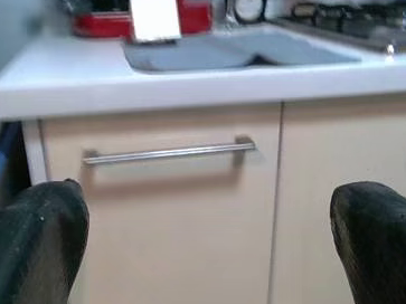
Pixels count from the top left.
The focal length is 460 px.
Give the depth of the spot at pixel (x=138, y=131) relative to the camera.
21 in.
How far into the scene is the cream cabinet at (x=170, y=252), counting from the camera?
24 in.
which is deeper the spot at pixel (x=67, y=245) or the spot at pixel (x=174, y=193)
The spot at pixel (x=174, y=193).
Does the spot at pixel (x=49, y=244) lie beyond 5.3 in of the camera? Return a boolean.
False
Camera-to-spot at pixel (x=367, y=72) range?
23 in.
